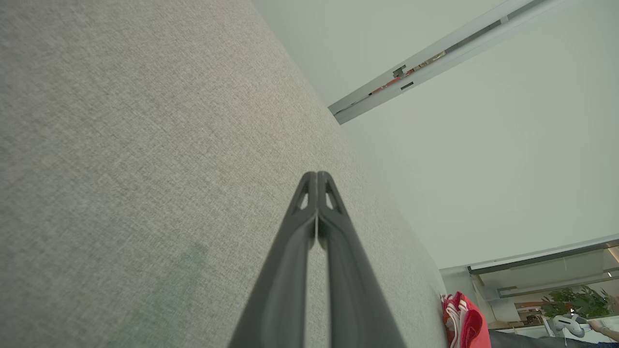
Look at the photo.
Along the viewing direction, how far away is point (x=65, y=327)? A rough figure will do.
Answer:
9 centimeters
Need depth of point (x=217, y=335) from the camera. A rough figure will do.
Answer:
14 centimeters
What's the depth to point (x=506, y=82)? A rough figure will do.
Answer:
61 centimeters
